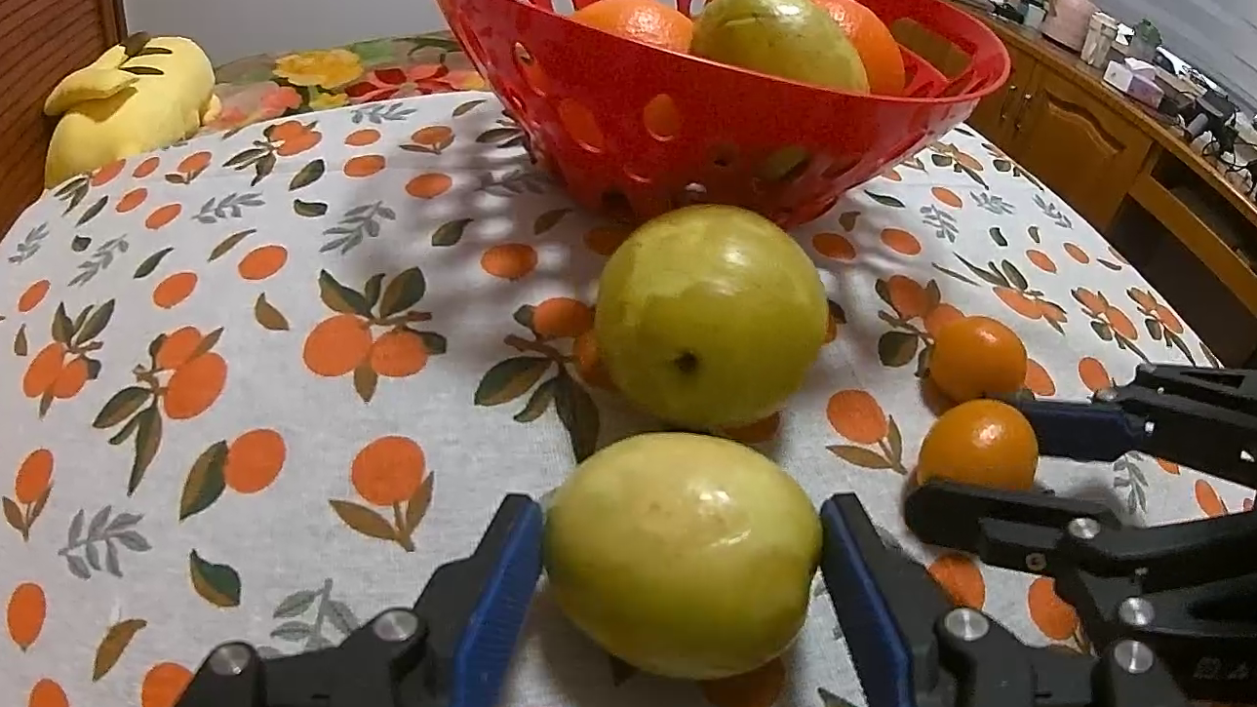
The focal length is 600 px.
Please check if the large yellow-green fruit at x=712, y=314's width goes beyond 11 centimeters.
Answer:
Nope.
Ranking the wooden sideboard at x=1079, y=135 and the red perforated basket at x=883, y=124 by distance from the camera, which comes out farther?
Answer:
wooden sideboard
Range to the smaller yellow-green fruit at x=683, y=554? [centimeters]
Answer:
9.6
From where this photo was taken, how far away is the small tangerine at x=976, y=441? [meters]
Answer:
0.149
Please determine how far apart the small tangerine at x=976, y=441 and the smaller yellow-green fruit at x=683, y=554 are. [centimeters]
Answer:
9.7
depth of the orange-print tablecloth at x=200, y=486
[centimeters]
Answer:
12.4
